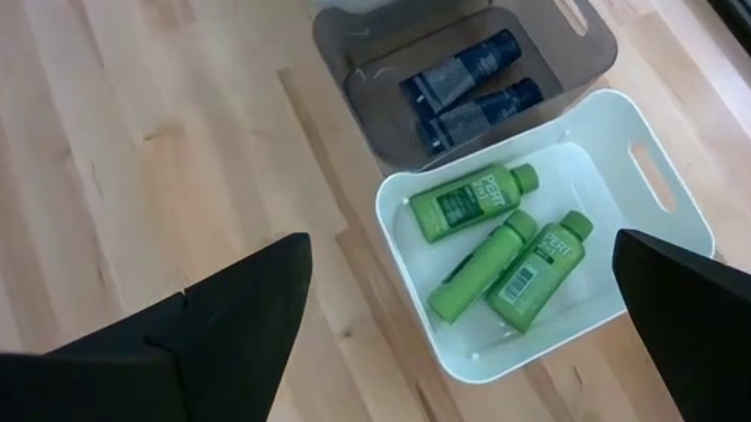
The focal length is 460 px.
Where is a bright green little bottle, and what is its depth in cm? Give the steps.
Pixel: (530, 282)
Edges: (503, 317), (582, 215)
Span in pixels = √((582 − 503)² + (317 − 215)²) = 129 px
Physical span ≈ 9.9 cm
Depth = focal length × physical span ÷ span in pixels = 460 × 9.9 ÷ 129 = 35.3 cm
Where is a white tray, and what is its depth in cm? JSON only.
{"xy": [577, 148], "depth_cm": 39.0}
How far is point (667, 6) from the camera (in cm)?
44.1
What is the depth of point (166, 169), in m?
0.37
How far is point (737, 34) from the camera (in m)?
0.43
